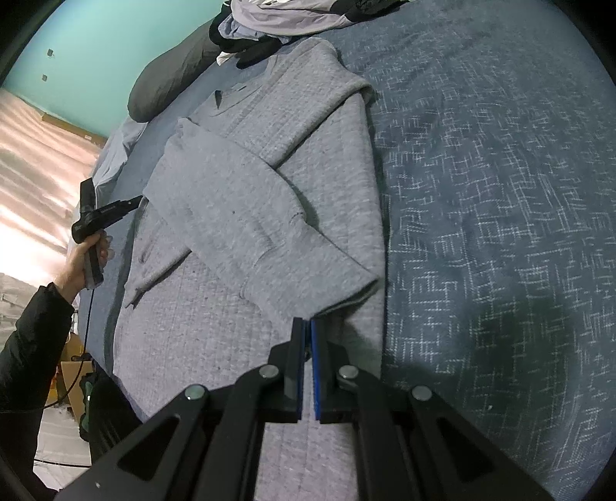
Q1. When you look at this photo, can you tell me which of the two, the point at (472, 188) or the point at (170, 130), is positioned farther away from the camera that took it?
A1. My answer is the point at (170, 130).

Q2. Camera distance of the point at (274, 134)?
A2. Estimated at 0.238 meters.

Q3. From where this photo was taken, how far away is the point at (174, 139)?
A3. 0.410 meters or so.

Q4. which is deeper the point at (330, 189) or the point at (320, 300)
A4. The point at (330, 189), by depth.

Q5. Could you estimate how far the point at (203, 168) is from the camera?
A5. 0.303 meters.

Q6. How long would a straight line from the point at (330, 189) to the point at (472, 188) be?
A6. My estimate is 0.110 meters.

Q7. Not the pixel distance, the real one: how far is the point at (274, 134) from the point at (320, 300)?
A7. Around 0.199 meters, point to point.

